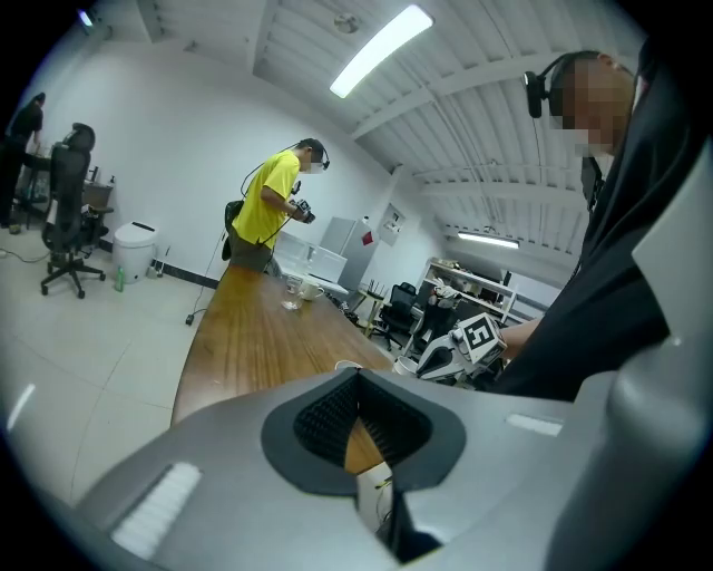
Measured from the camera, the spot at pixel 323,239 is 7.4ft away.
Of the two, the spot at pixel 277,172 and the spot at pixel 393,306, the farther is the spot at pixel 393,306.
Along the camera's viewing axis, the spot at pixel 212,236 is 5.2ft out.
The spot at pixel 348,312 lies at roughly 5.9ft from the camera.
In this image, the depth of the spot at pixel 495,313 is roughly 8.6ft.
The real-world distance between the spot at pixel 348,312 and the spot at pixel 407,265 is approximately 6.5ft.
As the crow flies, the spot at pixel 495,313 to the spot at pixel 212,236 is 15.0ft.
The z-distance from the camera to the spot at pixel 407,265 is 10.8ft.
